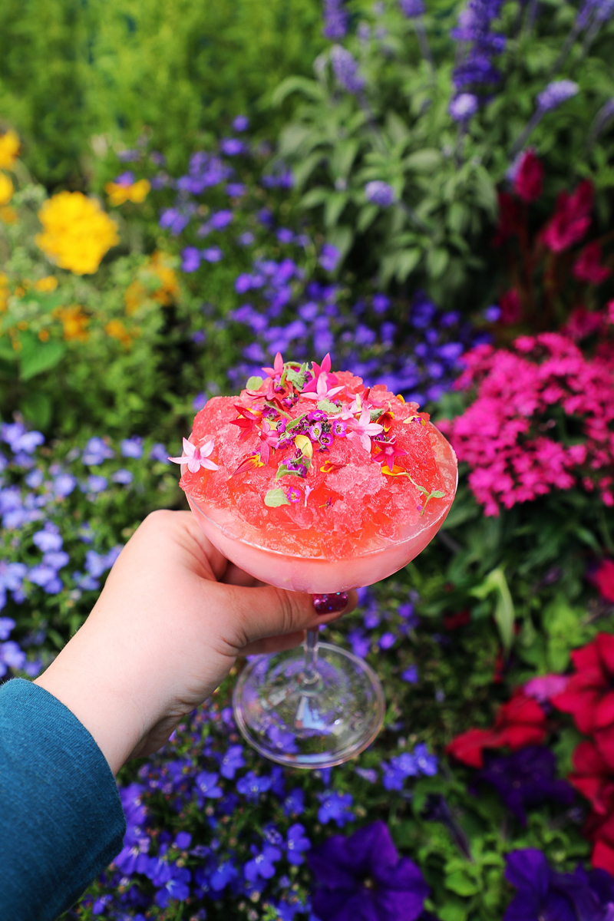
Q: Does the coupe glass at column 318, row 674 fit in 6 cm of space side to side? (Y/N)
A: N
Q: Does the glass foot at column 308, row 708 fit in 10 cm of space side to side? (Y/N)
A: Y
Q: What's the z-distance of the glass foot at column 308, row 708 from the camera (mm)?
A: 360
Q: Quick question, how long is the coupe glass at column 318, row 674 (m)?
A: 0.160
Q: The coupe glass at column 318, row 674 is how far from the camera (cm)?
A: 36.5
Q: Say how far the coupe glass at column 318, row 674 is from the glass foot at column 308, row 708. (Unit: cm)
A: 1.5
